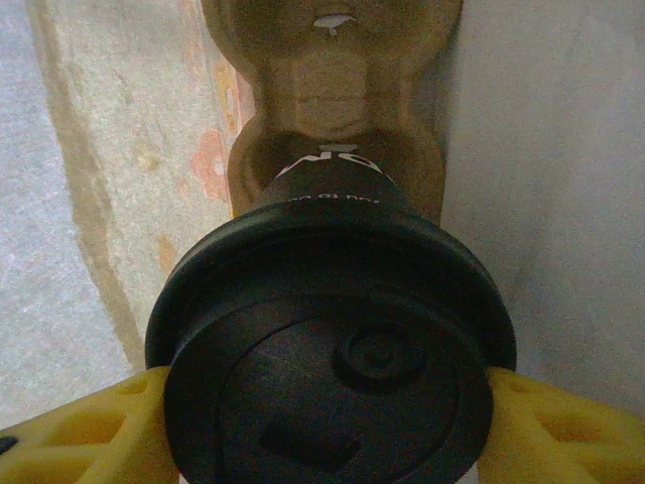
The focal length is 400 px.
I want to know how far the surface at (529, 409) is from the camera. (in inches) 2.8in
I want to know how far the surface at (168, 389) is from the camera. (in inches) 2.9in
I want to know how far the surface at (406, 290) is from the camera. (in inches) 2.7in
